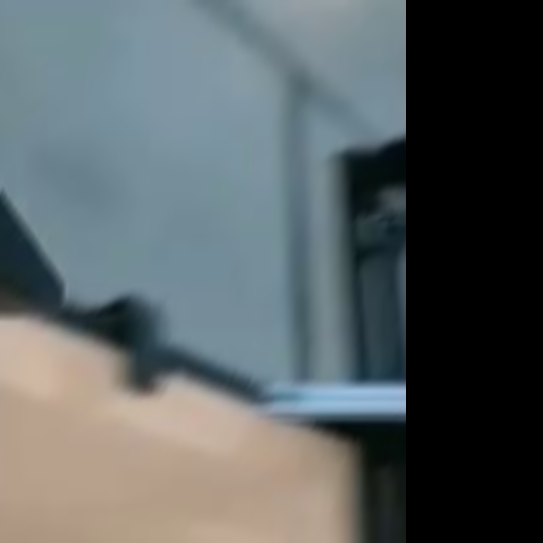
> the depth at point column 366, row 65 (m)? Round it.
The range from the camera to point column 366, row 65 is 3.1 m.
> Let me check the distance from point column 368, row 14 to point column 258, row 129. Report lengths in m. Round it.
Measured in 3D, the distance from point column 368, row 14 to point column 258, row 129 is 1.1 m.
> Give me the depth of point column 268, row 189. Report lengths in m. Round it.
The camera is separated from point column 268, row 189 by 2.4 m.
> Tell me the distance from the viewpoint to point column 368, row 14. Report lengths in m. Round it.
From where the picture was taken, point column 368, row 14 is about 3.2 m away.
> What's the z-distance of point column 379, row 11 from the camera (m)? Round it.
In camera coordinates, point column 379, row 11 has a depth of 3.3 m.
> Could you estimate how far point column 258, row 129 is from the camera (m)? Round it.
Relative to the camera, point column 258, row 129 sits at a depth of 2.4 m.
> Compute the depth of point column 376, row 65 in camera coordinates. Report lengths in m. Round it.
From where the picture was taken, point column 376, row 65 is about 3.2 m away.
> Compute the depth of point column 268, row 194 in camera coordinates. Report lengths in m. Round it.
The distance between the camera and point column 268, row 194 comes out to 2.4 m.
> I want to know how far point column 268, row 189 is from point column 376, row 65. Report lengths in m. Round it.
The vector from point column 268, row 189 to point column 376, row 65 has a length of 1.0 m.
